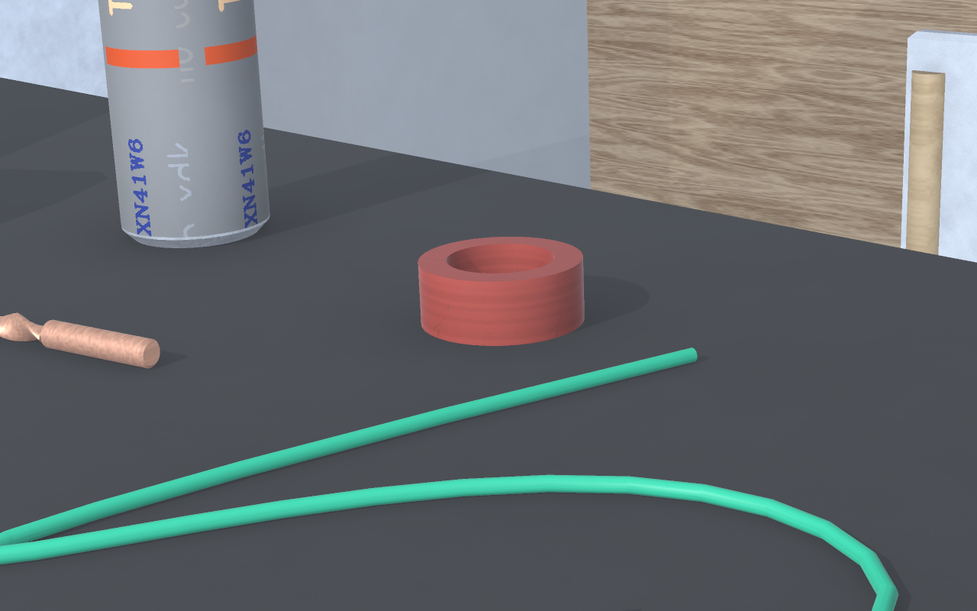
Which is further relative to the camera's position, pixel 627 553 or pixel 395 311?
pixel 395 311

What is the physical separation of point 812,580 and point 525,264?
0.656 feet

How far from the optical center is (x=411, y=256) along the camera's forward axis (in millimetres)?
593

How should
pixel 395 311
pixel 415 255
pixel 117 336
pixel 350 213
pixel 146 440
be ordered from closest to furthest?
pixel 146 440, pixel 117 336, pixel 395 311, pixel 415 255, pixel 350 213

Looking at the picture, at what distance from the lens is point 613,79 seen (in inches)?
162.71

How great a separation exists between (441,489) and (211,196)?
242mm

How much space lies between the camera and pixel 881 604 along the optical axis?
1.088 feet

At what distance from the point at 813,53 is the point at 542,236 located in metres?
3.251

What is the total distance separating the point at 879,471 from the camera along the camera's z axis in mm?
402

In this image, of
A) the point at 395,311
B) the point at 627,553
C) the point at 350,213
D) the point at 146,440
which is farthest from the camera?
the point at 350,213

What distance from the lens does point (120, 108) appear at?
0.604 metres

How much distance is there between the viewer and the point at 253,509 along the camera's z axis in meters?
0.386

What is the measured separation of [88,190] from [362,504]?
13.86 inches

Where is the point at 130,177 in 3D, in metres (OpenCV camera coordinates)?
(-0.124, -0.044, 0.610)

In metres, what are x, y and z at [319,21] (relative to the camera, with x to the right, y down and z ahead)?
(-0.295, -0.495, 3.068)

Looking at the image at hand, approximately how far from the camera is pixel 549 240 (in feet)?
1.748

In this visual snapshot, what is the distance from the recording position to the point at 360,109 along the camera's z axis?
3.044 meters

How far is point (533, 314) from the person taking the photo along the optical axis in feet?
1.633

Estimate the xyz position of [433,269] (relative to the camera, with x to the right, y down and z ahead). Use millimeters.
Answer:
(-16, -10, 507)

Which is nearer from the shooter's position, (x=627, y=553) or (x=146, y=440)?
(x=627, y=553)

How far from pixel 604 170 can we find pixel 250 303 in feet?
12.148

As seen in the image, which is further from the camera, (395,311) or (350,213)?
(350,213)

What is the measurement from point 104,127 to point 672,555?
53.4cm
